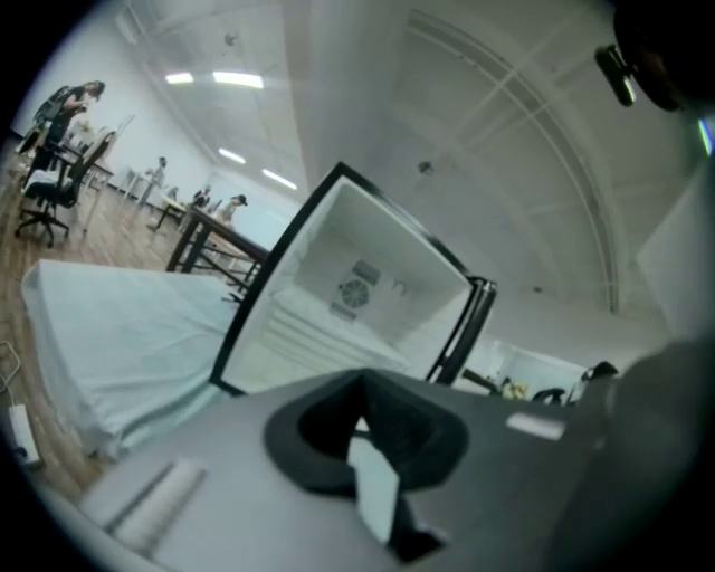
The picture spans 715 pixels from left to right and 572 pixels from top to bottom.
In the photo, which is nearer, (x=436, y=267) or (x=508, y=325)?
(x=436, y=267)

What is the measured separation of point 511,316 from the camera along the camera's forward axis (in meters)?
3.407

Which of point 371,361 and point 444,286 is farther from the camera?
point 371,361

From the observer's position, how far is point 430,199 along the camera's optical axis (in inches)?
88.09

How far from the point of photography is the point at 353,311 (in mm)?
486

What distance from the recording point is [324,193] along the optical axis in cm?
25.3

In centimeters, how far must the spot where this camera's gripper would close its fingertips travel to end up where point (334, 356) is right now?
40.9

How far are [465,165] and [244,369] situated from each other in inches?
102.70

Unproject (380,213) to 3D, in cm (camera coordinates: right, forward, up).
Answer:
(3.9, 29.1, 13.0)

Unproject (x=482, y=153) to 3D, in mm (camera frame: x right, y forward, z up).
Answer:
(1440, 1399, 1547)

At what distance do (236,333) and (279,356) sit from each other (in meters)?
0.191

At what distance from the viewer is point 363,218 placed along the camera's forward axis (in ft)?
1.076

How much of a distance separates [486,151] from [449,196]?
0.779 metres

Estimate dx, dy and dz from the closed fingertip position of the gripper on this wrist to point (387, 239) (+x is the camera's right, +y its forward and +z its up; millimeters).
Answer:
(54, 252, 155)

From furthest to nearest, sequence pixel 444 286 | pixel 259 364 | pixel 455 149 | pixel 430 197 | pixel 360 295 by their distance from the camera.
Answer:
pixel 430 197
pixel 455 149
pixel 360 295
pixel 444 286
pixel 259 364

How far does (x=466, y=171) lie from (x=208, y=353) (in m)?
2.688

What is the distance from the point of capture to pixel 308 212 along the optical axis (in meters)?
0.248

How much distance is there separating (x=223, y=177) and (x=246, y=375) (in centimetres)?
545.7

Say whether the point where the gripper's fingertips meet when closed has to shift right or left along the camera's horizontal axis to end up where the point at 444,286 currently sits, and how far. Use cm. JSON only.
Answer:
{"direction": "right", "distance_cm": 21.4}

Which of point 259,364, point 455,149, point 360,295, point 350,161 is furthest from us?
point 350,161

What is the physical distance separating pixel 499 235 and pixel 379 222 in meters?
3.051

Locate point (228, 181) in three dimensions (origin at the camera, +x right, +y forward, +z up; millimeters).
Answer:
(-3413, 3326, 2724)

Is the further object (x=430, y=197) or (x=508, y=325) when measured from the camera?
(x=508, y=325)

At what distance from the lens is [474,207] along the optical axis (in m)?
2.029

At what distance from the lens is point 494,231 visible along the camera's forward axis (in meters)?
2.230

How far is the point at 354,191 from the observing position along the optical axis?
0.267 m

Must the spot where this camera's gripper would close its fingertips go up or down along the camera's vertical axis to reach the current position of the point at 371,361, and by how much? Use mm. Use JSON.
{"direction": "down", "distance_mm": 188}
